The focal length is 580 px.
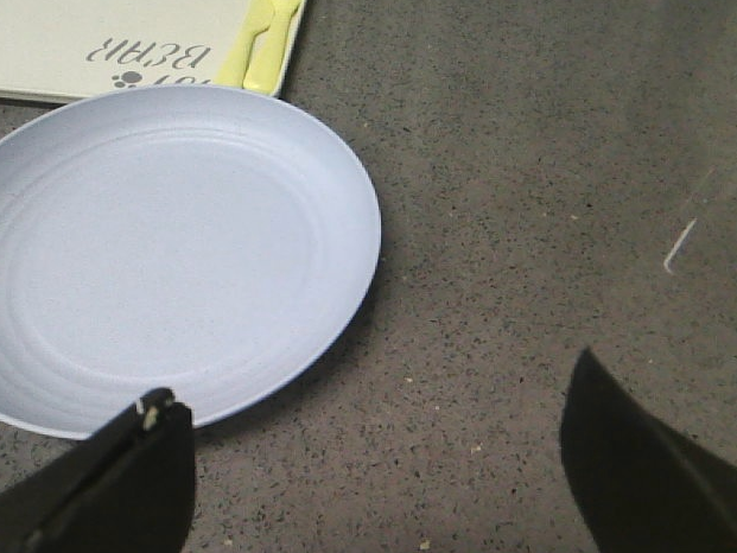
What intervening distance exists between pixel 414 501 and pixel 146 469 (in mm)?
175

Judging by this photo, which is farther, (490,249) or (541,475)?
(490,249)

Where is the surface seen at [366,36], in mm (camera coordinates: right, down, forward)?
(-2, -186, 450)

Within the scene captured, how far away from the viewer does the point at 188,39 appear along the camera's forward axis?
0.436 meters

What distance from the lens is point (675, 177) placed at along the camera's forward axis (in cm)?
37.2

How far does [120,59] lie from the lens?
419 millimetres

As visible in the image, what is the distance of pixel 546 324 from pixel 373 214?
106mm

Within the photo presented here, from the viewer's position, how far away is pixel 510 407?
0.906 feet

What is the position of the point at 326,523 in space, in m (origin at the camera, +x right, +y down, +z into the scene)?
(-0.017, 0.101, 0.243)

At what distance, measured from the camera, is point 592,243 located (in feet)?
1.105

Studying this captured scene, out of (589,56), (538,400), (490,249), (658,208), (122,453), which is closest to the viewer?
(122,453)

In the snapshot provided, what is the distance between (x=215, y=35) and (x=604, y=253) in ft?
1.052

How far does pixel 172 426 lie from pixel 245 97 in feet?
0.951

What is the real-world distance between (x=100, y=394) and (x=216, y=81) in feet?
0.769

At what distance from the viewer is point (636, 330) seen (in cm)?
30.4

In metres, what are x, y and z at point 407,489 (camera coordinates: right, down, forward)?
(0.017, 0.091, 0.252)

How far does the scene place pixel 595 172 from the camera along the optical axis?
371 mm

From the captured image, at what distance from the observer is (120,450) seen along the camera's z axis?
89 mm

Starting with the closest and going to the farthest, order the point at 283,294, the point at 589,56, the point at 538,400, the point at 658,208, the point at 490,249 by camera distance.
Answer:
1. the point at 538,400
2. the point at 283,294
3. the point at 490,249
4. the point at 658,208
5. the point at 589,56

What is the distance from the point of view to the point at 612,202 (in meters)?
0.357

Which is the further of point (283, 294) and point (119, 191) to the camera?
point (119, 191)

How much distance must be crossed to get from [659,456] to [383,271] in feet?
0.793
